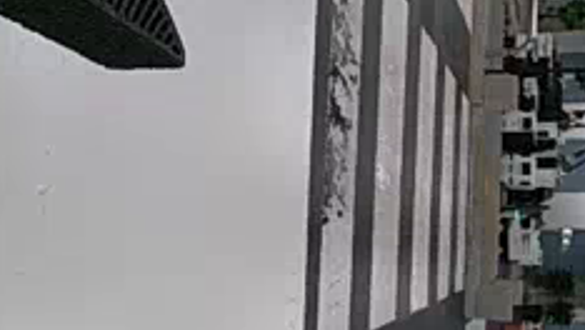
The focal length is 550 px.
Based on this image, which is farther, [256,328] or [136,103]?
[256,328]

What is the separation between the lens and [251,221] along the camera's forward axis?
0.589 meters

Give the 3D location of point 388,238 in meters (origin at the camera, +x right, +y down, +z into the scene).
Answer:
(0.633, 0.483, 3.490)

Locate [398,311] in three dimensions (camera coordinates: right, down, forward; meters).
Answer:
(0.747, 1.030, 3.695)

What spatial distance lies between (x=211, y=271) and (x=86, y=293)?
0.466 ft

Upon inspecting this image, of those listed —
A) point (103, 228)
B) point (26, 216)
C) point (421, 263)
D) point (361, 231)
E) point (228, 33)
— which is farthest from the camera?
point (421, 263)

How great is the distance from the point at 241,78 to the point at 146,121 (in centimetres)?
14.8

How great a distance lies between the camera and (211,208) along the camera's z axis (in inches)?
20.85

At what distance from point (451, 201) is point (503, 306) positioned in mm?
1905

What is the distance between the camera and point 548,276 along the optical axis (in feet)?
43.717

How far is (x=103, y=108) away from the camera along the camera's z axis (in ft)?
1.389

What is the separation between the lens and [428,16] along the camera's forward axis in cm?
445.4

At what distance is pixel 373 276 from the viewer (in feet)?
10.552

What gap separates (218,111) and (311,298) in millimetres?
2027

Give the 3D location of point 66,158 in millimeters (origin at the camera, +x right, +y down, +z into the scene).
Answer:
(-148, -3, 392)

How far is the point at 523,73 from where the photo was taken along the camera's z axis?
8122mm

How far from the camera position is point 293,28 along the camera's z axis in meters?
0.685

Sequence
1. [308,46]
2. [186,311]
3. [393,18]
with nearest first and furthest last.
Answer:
1. [186,311]
2. [308,46]
3. [393,18]

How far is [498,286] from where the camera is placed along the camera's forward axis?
6.988 meters

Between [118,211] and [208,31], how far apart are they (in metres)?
0.199

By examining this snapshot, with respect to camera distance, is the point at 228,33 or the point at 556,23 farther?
the point at 556,23

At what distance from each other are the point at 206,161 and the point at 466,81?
5989 mm

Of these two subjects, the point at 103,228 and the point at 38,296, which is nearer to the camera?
the point at 38,296
